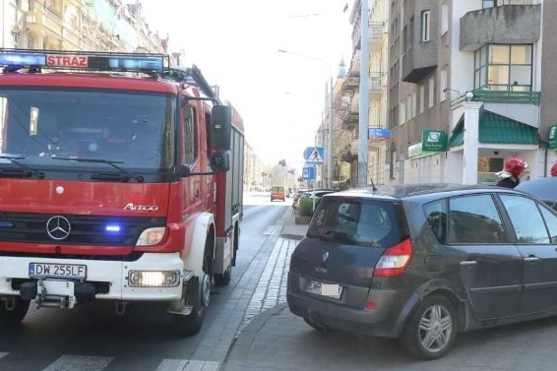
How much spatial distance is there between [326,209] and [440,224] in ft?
3.97

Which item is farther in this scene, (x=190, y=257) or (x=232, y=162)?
(x=232, y=162)

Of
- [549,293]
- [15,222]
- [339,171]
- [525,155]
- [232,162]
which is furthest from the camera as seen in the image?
[339,171]

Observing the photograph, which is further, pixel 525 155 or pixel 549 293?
pixel 525 155

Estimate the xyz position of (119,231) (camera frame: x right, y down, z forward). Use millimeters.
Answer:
(-1395, 407, 6079)

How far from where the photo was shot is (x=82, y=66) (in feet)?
23.1

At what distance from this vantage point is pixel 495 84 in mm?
27202

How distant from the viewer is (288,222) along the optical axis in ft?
95.6

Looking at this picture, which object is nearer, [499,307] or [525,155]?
[499,307]

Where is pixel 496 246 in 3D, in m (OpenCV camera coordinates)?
(2.15, 0.60, 6.85)

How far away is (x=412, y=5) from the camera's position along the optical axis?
34713 millimetres

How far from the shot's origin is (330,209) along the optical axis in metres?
7.08

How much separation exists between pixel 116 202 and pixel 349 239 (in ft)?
7.21

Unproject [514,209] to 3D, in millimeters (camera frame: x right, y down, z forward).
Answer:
(2467, 249, 7283)

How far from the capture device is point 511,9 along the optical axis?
2642 centimetres

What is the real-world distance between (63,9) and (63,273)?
1920 inches

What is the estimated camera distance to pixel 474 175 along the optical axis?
1023 inches

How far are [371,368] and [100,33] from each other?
5982cm

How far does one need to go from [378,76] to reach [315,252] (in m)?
45.3

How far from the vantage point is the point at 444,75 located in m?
30.5

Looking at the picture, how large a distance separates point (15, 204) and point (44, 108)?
3.03 ft

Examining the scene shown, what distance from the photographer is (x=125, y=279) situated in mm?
6049

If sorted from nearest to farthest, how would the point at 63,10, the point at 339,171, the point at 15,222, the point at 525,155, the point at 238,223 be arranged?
1. the point at 15,222
2. the point at 238,223
3. the point at 525,155
4. the point at 63,10
5. the point at 339,171
